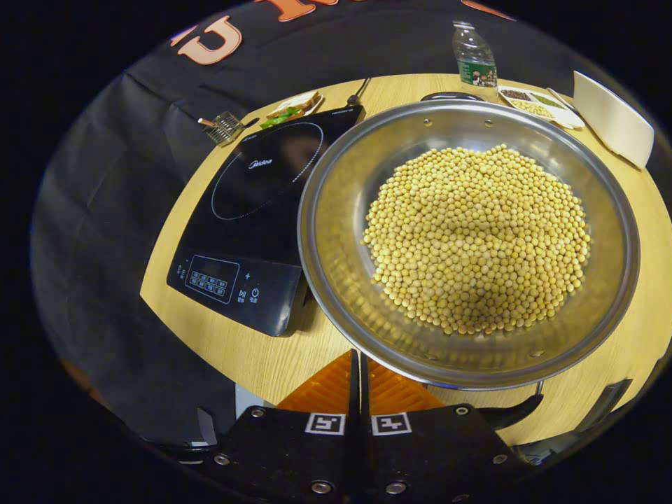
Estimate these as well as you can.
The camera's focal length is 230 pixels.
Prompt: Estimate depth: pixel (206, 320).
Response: 268 millimeters

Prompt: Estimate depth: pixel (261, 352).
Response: 216 millimeters

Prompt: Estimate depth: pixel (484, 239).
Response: 148 millimeters

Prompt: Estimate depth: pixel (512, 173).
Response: 151 millimeters

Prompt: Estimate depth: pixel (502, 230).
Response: 143 millimeters

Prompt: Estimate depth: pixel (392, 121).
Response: 177 millimeters

